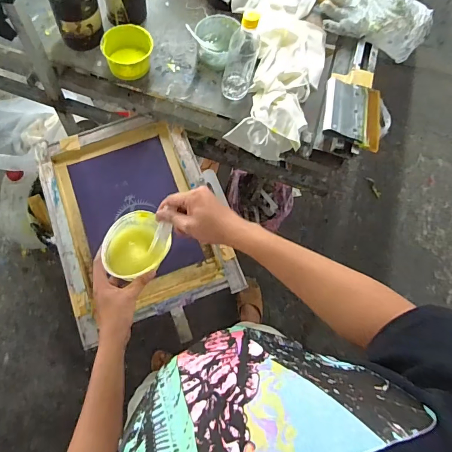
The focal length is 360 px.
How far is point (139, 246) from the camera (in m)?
0.61
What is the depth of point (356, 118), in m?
0.76
